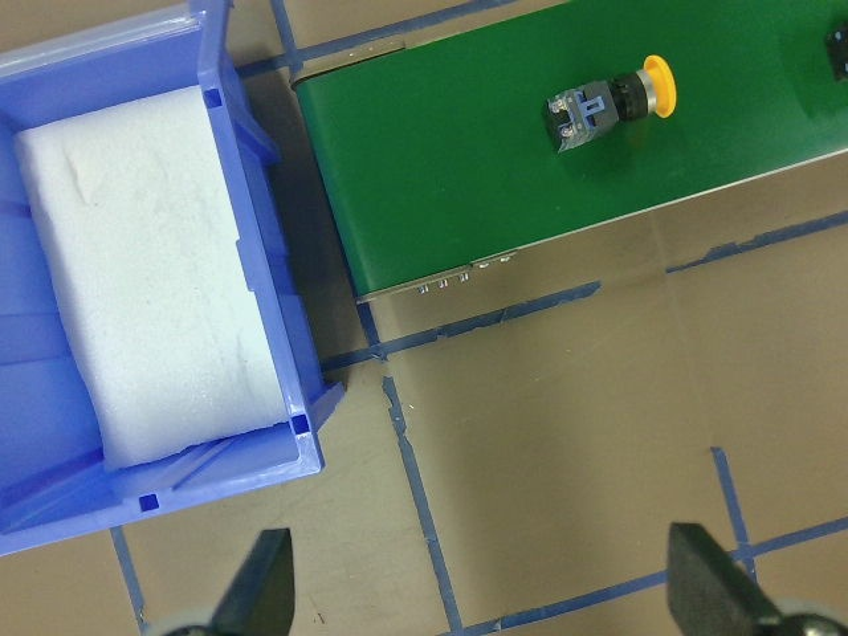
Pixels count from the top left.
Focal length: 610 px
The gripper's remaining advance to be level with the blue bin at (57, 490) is 0.24 m.
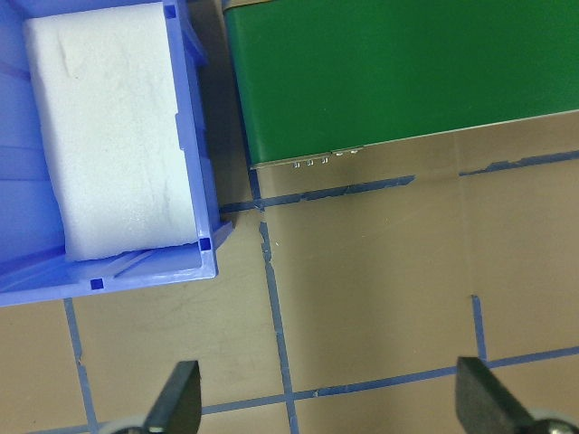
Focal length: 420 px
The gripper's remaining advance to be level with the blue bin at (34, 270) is 0.25 m.
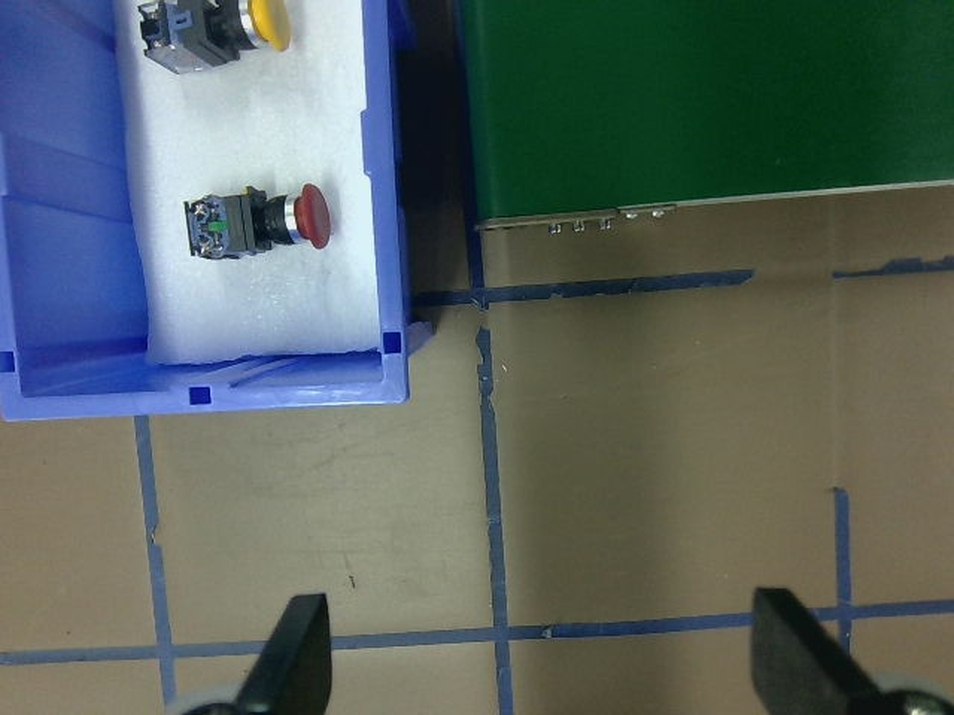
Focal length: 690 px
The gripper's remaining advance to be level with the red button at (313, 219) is 0.27 m.
